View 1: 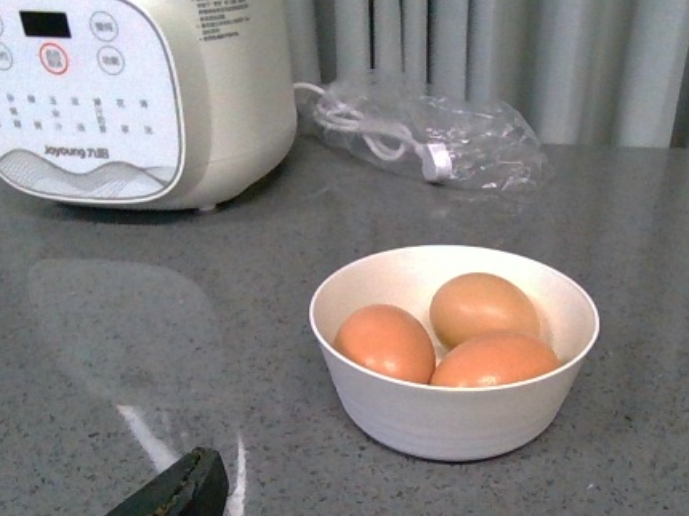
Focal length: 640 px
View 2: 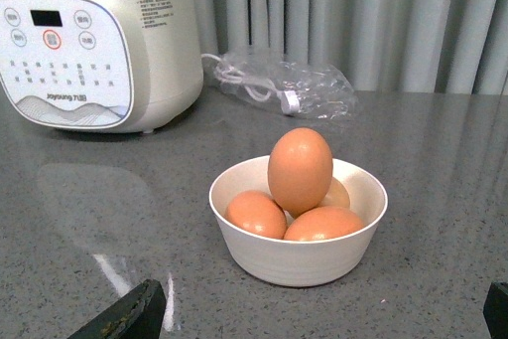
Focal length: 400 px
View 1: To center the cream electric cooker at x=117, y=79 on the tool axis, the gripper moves 0.197 m to the left and 0.005 m up.
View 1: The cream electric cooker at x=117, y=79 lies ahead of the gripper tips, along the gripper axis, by 0.339 m.
